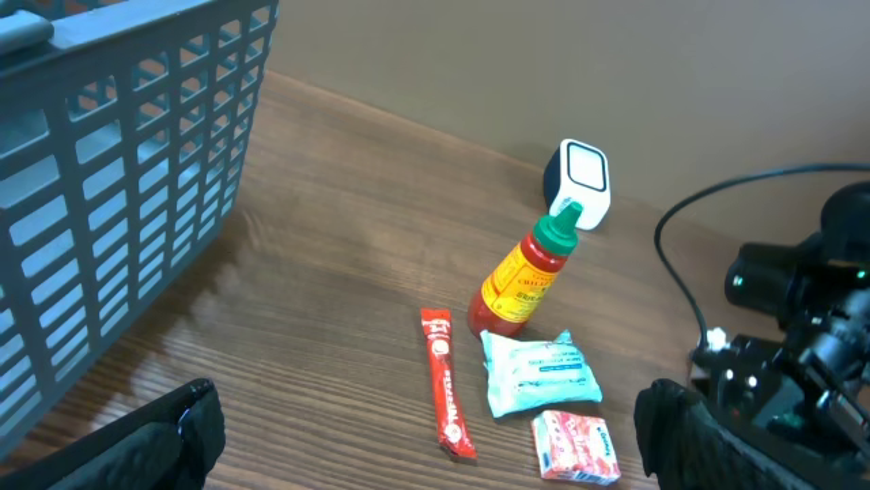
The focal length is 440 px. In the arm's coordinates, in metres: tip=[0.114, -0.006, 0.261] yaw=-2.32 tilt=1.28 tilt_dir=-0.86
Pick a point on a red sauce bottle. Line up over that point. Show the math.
Red sauce bottle: pixel (506, 300)
Going straight down, the gripper lands: below the image
Gap right in the image ~ 0.154 m
Gap up in the image ~ 0.236 m
Image right, in the arm's axes = (cos(yaw), sin(yaw)) = (cos(-2.32), sin(-2.32)) = (-0.681, -0.732)
Image up, in the arm's axes = (-sin(yaw), cos(yaw)) = (0.732, -0.681)
Move = gap right * image right + gap up * image up = 0.154 * (-0.681, -0.732) + 0.236 * (0.732, -0.681) = (0.068, -0.273) m
Goal = tip + move = (0.114, -0.006) + (0.068, -0.273) = (0.182, -0.279) m
Length of the move = sqrt(0.068**2 + (-0.273)**2) = 0.281 m
Lined up before the move (within 0.02 m)? 0.281 >= 0.02, so no
